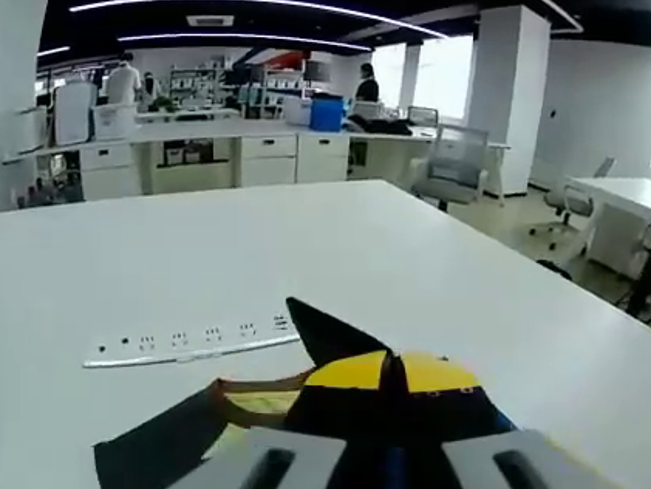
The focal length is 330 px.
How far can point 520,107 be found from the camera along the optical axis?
3416 mm

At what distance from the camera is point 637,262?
166.2cm

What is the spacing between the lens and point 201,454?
0.21 metres

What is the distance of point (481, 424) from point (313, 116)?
8.527 feet

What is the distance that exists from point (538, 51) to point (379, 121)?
287.4cm

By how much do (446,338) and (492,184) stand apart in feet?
11.61

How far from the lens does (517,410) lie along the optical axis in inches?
9.84

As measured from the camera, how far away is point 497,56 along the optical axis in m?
3.39

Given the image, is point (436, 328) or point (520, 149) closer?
point (436, 328)

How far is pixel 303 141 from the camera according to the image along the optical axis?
2.22 metres

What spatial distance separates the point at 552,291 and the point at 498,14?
460.8 cm

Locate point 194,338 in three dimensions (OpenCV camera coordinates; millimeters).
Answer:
(-156, 109, 349)

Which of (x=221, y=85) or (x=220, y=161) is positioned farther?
(x=221, y=85)

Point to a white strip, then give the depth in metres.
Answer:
[190, 347], 0.334 metres

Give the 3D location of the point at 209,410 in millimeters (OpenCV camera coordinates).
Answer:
(-111, 149, 256)

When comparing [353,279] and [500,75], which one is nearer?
[353,279]

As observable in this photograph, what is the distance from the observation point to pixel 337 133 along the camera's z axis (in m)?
2.30

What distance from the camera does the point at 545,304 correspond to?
0.41m
